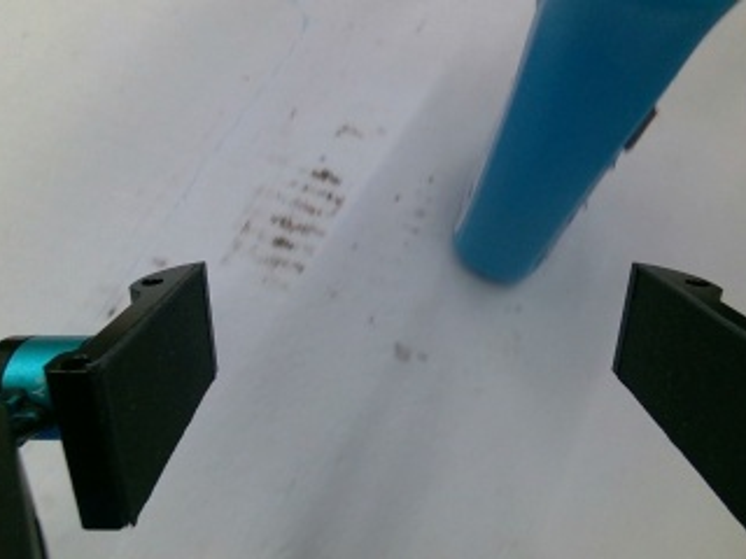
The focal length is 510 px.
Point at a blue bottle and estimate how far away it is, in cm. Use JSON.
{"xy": [609, 47], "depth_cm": 13.0}
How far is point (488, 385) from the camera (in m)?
0.231
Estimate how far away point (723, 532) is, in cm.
21.0
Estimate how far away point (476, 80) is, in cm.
30.3
